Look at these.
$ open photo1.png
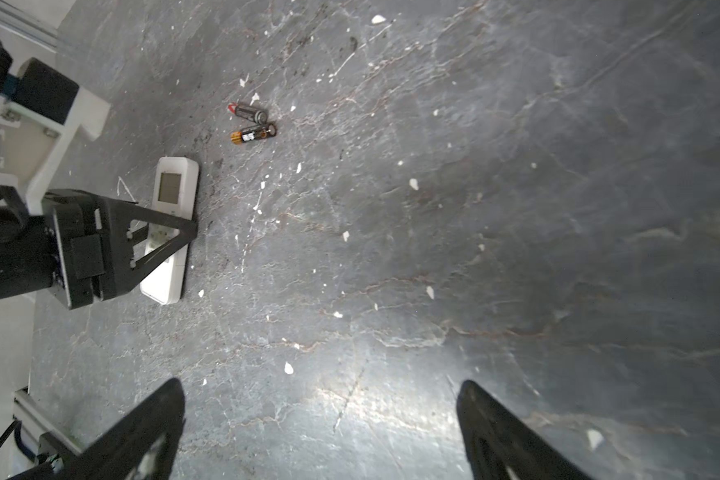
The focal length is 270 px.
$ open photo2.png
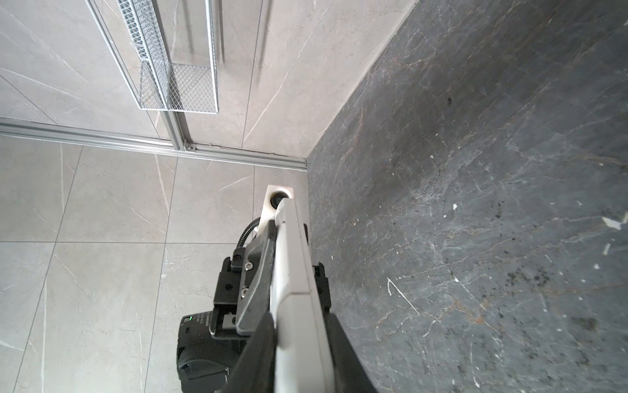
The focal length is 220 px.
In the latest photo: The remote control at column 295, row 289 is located 0.6 in from the end effector's fingertips.
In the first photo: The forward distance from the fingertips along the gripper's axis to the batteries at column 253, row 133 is 6.6 in.
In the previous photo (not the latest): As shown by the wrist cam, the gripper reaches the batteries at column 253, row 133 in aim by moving up.
